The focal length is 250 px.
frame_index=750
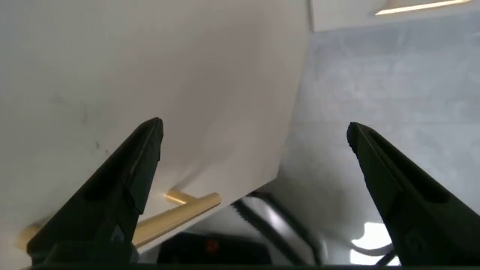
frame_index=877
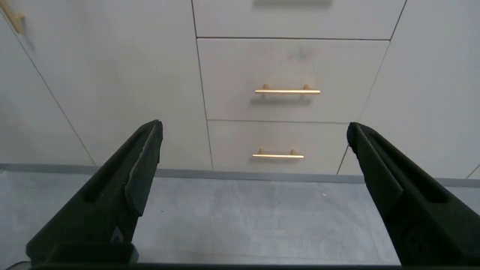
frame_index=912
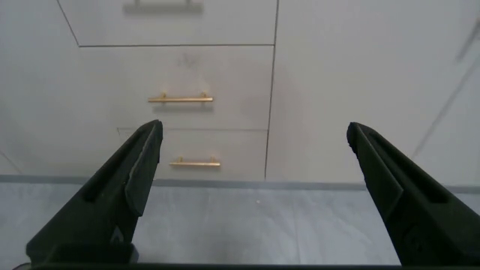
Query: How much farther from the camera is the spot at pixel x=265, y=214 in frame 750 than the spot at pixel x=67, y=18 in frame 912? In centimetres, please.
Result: 11.5
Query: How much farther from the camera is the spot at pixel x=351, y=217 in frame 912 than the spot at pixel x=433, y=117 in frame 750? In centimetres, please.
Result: 10.4
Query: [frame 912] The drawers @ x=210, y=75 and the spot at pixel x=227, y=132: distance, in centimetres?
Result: 15.5
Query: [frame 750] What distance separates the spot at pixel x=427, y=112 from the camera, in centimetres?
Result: 59.7
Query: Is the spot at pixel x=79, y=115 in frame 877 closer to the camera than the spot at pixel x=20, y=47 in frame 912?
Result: No
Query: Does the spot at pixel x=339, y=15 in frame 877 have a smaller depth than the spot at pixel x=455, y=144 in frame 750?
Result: Yes
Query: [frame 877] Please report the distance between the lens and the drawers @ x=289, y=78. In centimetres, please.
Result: 52.7
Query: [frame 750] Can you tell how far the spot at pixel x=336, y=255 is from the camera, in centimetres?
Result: 69.0
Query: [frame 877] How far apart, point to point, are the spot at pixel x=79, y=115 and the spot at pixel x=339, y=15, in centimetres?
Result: 63.3
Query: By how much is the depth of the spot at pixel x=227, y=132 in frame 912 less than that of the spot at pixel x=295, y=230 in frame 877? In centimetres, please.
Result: 10.8
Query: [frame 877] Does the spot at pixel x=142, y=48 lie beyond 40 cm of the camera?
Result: Yes
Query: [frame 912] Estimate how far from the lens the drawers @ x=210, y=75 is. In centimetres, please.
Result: 48.7
